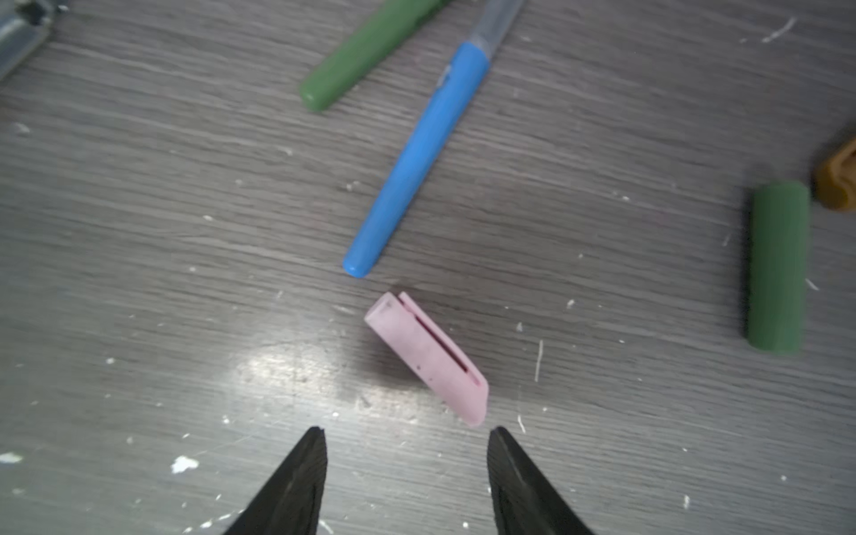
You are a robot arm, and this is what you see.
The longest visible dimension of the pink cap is 6 cm.
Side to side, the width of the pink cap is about 2 cm.
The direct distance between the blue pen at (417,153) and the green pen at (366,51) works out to 4 cm.
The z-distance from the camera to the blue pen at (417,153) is 10 cm.
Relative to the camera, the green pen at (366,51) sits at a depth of 10 cm.
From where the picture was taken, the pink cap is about 12 cm away.
